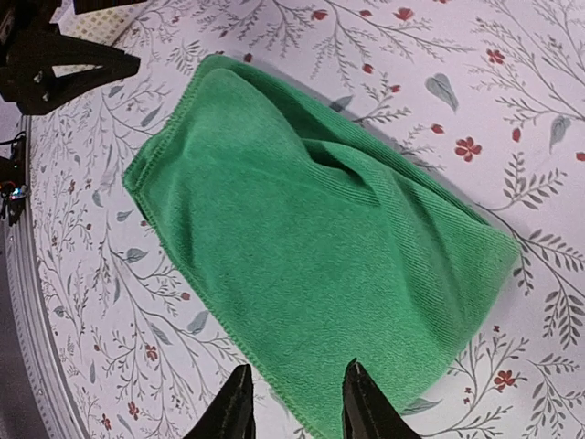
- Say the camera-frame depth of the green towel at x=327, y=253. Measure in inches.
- 7.2 inches
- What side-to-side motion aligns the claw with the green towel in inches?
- right 0.7 inches
